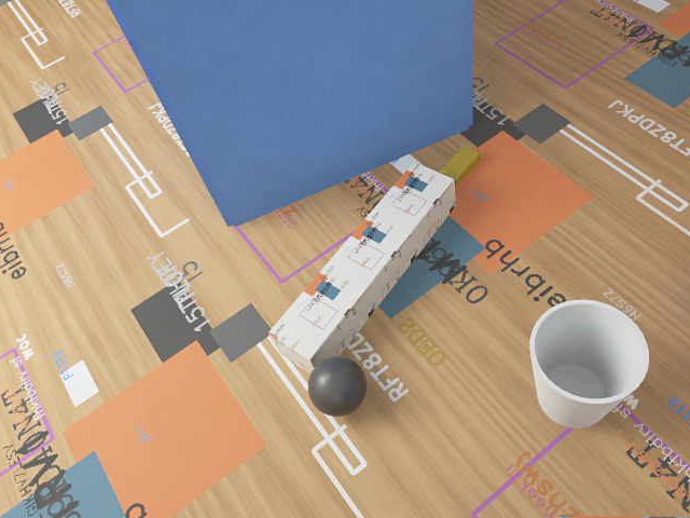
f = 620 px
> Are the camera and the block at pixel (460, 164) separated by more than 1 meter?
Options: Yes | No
No
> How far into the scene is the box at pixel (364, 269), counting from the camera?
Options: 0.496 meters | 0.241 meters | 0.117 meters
0.496 meters
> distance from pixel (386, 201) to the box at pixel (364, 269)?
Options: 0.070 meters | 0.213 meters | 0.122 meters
0.070 meters
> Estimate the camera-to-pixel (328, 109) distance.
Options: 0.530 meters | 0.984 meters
0.530 meters
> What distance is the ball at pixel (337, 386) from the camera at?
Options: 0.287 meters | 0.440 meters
0.440 meters
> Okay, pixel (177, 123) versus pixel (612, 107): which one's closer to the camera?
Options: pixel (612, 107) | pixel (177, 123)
pixel (177, 123)
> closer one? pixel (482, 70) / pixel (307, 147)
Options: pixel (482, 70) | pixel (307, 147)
pixel (307, 147)
